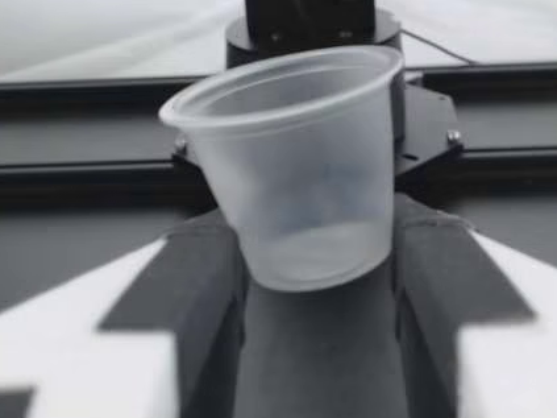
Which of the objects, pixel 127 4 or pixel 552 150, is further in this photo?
pixel 127 4

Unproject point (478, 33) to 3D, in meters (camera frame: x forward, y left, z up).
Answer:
(0.850, -0.206, 0.181)

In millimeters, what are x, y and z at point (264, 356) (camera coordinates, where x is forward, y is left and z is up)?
(417, 7, -72)

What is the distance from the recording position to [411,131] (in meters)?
0.589

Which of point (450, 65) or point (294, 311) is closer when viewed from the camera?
point (294, 311)

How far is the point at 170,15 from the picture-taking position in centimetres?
90.3

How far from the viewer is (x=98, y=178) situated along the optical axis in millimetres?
587

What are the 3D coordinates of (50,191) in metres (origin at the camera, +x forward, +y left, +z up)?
(0.593, 0.158, 0.012)

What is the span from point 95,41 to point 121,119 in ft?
0.735

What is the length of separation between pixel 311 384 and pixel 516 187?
227 millimetres

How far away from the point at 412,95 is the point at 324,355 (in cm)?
29.3

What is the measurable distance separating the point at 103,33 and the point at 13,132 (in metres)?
0.228

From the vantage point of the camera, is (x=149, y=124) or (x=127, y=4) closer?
(x=149, y=124)

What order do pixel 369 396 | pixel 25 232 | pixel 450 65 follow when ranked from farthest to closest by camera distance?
pixel 450 65 > pixel 25 232 > pixel 369 396

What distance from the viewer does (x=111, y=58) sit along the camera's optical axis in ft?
2.936

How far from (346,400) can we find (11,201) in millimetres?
309

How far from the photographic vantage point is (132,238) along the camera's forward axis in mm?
527

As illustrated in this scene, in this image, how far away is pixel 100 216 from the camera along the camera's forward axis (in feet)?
1.823

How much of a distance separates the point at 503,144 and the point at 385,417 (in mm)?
286

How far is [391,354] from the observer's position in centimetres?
40.9

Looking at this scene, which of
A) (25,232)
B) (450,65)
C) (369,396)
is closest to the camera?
(369,396)

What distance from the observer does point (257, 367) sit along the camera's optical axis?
41.0cm

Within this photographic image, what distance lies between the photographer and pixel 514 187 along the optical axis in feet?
1.792
